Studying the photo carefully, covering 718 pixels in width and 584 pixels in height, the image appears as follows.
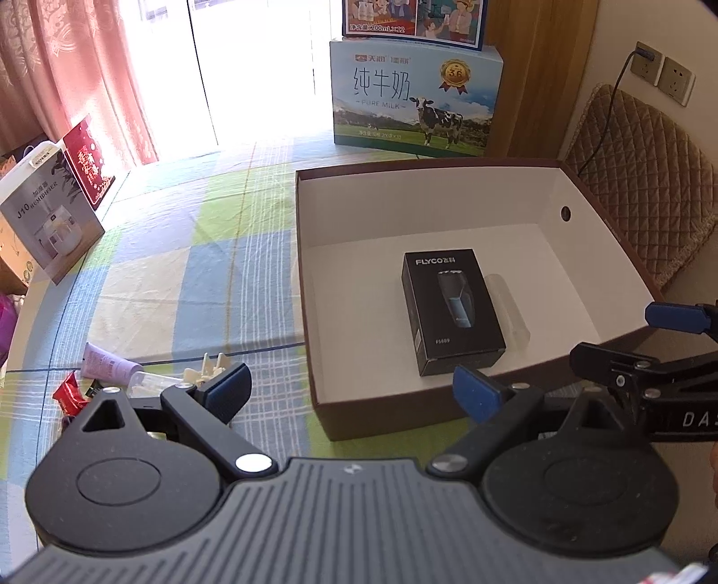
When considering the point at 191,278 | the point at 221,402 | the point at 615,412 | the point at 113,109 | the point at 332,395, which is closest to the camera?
the point at 615,412

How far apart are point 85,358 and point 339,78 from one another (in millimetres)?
562

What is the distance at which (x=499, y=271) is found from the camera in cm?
39.9

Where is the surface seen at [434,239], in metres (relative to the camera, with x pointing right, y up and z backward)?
(0.108, 0.062, -0.431)

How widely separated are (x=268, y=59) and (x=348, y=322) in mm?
1515

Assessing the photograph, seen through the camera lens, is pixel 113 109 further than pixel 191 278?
Yes

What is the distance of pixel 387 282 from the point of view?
39.1cm

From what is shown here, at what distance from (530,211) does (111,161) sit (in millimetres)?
1700

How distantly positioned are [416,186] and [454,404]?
0.807 ft

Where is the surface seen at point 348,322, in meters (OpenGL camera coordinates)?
(-0.005, -0.039, -0.360)

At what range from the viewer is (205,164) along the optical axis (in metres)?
0.57

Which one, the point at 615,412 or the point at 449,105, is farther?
the point at 449,105

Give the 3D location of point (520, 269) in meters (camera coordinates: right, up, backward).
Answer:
(0.221, 0.023, -0.401)

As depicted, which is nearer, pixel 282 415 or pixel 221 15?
pixel 282 415

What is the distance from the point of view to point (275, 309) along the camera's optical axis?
1.229 feet

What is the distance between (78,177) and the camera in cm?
43.5

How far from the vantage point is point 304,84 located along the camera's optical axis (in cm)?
144.5

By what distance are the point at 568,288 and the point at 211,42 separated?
5.438 feet

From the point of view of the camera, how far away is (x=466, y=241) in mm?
430

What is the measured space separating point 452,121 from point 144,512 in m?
0.59

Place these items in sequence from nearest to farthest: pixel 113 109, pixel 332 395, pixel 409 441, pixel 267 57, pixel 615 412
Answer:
pixel 615 412 < pixel 409 441 < pixel 332 395 < pixel 113 109 < pixel 267 57

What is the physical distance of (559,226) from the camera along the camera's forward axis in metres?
0.40

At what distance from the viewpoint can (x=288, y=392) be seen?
1.039 feet
